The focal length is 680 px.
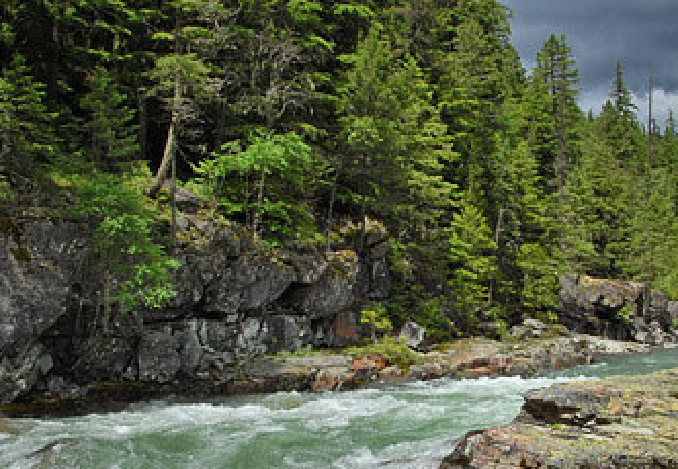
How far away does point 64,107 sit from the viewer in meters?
25.5

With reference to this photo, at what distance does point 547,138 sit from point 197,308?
39.8m

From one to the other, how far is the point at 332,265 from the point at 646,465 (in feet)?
62.0

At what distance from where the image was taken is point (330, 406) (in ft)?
62.7

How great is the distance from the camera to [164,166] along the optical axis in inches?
938

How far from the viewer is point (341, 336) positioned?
91.4ft

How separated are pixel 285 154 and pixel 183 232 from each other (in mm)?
4889

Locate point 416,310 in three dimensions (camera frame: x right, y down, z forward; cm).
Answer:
(390, 374, 3307)

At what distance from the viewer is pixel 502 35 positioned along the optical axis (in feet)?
175

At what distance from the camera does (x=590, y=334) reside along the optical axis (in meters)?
44.2

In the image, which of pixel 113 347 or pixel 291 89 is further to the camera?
pixel 291 89

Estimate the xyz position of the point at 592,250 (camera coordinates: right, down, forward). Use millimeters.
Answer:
(18460, 1146, 47318)

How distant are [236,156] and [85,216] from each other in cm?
590

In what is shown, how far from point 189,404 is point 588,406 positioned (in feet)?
41.1

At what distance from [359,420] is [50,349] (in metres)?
9.75

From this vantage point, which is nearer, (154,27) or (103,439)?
(103,439)

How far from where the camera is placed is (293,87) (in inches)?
1098

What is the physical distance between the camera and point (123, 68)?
27.4 meters

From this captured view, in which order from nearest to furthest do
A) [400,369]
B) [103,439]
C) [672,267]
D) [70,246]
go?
[103,439]
[70,246]
[400,369]
[672,267]

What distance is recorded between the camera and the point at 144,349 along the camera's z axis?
73.1 feet

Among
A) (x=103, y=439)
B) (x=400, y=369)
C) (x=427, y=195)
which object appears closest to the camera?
(x=103, y=439)

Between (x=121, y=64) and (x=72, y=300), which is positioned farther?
(x=121, y=64)

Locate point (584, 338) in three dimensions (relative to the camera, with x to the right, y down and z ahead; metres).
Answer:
(15.13, 6.39, 39.79)
